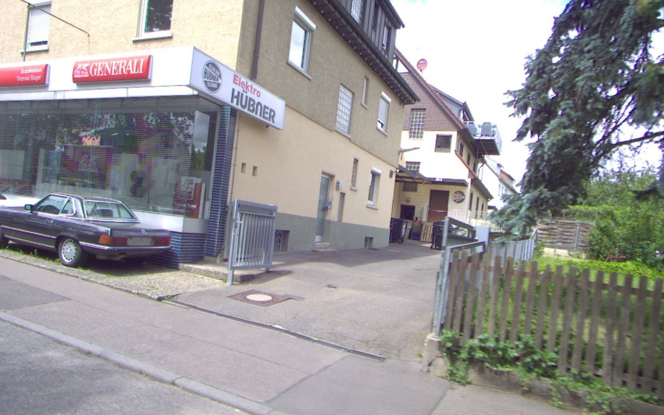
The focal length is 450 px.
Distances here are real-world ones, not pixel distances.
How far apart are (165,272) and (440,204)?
24.2 metres

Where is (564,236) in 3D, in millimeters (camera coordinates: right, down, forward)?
(12777, 1540, 25351)

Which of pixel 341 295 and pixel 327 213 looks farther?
pixel 327 213

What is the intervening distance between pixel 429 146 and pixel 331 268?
21642mm

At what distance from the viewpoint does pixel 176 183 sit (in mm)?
10935

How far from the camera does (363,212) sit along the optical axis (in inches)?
704

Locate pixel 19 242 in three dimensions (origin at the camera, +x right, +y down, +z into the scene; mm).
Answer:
(-6295, 677, 8853)

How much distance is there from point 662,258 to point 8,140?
25.2m

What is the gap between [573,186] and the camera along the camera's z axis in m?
6.42

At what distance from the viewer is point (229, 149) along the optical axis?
10079 millimetres

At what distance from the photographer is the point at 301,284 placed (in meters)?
8.96

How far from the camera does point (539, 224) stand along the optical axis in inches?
267

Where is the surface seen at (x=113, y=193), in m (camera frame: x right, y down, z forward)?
(-5.21, -0.32, 10.63)

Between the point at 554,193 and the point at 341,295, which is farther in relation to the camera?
the point at 341,295

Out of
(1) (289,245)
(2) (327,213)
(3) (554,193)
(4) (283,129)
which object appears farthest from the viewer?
(2) (327,213)

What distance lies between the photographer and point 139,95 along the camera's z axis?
10.2 metres

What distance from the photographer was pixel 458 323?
4.93m

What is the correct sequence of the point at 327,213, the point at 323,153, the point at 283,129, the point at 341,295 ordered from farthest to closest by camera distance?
the point at 327,213, the point at 323,153, the point at 283,129, the point at 341,295

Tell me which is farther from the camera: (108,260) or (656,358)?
(108,260)

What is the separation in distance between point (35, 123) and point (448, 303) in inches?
531

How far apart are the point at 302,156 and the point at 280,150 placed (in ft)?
3.82

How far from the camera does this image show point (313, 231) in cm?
1401

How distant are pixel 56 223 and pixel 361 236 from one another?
11.4m
